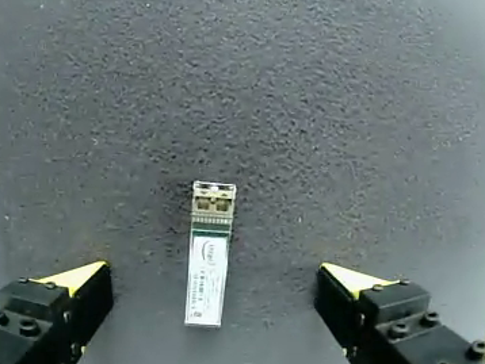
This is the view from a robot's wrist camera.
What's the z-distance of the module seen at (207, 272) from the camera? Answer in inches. Looks like 3.7 inches.
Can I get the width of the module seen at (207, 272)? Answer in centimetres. My estimate is 1.3 centimetres.
